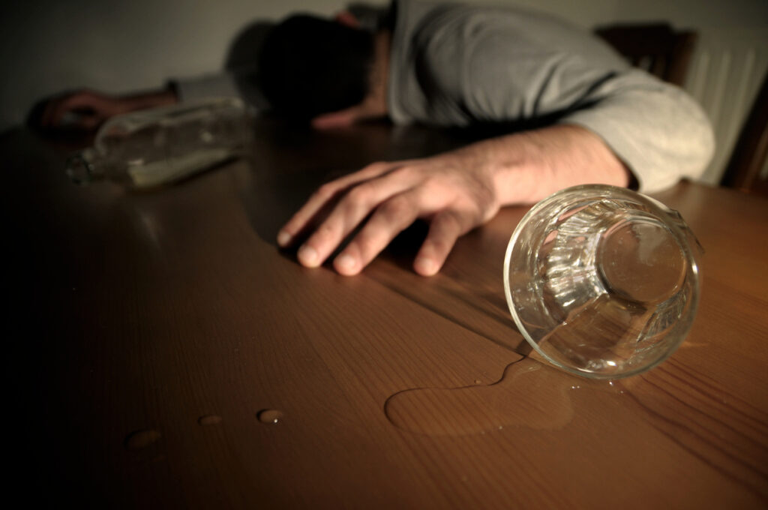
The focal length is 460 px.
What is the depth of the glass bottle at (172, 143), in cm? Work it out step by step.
Edge pixels: (67, 165), (255, 130)
True size ≈ 31.2 cm
Apparent size = √((255 − 67)² + (165 − 130)²) = 191 px
Distance from the camera = focal length × true size / apparent size = 460 × 31.2 / 191 = 75.1 cm
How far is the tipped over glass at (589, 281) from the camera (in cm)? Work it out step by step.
Edge pixels: (502, 281), (700, 281)
True size ≈ 12.9 cm
Apparent size = 700 − 502 = 198 px
Distance from the camera = focal length × true size / apparent size = 460 × 12.9 / 198 = 30.0 cm
